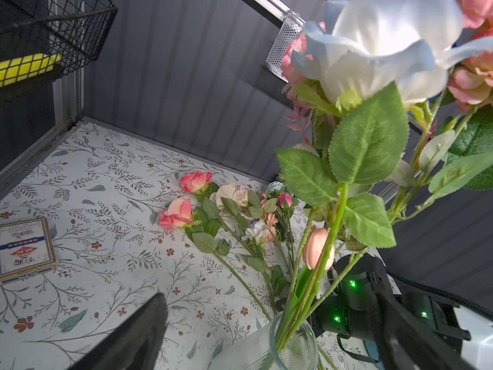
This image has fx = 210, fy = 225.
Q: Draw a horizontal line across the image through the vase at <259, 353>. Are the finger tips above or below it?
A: The finger tips appear above the vase at <259, 353> in the image.
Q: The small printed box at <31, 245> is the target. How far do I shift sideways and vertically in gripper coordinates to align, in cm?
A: Move 36.9 centimetres to the left and 13.6 centimetres down.
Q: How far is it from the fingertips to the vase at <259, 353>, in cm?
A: It measures 22.5 centimetres.
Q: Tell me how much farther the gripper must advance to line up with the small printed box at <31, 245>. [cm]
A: I'd say 19.4 centimetres.
